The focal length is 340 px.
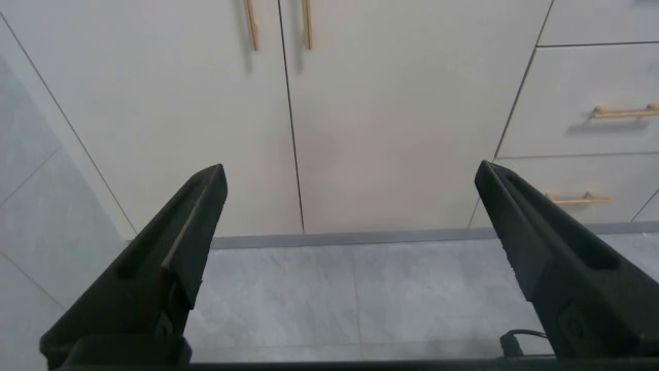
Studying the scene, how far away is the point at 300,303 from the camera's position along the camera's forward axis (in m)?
0.844

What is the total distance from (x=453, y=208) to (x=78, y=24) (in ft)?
2.667

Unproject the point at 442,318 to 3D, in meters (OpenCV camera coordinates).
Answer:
(0.272, 0.315, 0.812)

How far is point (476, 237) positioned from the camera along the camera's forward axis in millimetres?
964

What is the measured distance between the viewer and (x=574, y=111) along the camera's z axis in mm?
653

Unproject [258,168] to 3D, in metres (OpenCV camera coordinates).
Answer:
(-0.149, -0.044, 0.704)

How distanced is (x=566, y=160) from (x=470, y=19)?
16.83 inches

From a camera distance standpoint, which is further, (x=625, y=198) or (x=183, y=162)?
(x=625, y=198)

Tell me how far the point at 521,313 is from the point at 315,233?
545 mm

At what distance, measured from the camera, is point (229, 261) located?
0.930 metres

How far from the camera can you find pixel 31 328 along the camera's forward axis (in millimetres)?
553

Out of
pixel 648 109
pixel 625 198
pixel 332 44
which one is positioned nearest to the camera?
pixel 332 44

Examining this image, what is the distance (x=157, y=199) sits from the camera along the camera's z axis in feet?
2.438

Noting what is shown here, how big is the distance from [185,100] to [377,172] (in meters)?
0.402

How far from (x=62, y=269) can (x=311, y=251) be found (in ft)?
1.832

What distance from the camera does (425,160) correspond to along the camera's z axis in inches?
28.11

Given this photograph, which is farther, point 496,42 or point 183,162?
point 183,162

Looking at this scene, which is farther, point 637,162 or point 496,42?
point 637,162

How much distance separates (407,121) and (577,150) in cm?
39.9

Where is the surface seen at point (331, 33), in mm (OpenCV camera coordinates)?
(2, -245, 526)

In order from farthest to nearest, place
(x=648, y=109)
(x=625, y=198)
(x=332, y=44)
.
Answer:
(x=625, y=198)
(x=648, y=109)
(x=332, y=44)

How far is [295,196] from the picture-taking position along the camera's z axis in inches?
30.17

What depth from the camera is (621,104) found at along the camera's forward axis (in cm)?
65.0
